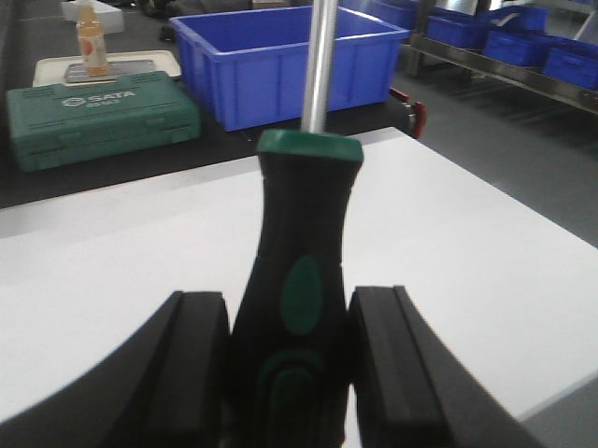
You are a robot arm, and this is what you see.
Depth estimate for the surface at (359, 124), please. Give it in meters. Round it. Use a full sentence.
The surface at (359, 124) appears at a camera distance of 1.11 meters.

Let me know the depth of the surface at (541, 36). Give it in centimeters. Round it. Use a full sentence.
The surface at (541, 36) appears at a camera distance of 322 centimeters.

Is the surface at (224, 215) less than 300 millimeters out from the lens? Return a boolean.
False

